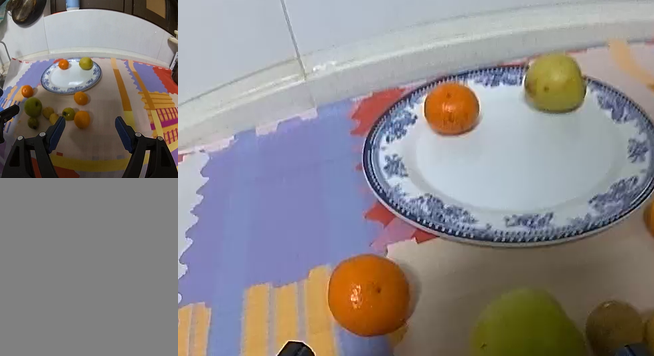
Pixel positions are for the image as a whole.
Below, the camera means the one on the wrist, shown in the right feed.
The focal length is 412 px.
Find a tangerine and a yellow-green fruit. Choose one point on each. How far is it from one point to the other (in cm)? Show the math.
Tangerine: at (450, 107), depth ≈ 28.8 cm
Yellow-green fruit: at (554, 82), depth ≈ 29.1 cm
Gap across the image ≈ 8.2 cm
Depth gap = 29.1 - 28.8 = 0.3 cm
Distance = √(gap across the image² + depth gap²) = √(8.2² + 0.3²) = 8.2 cm
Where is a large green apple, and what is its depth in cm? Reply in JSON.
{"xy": [529, 346], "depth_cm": 14.6}
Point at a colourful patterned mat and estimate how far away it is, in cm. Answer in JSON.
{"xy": [255, 209], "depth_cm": 27.8}
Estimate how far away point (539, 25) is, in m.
0.361
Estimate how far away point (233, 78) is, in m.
0.315
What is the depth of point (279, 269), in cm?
23.6
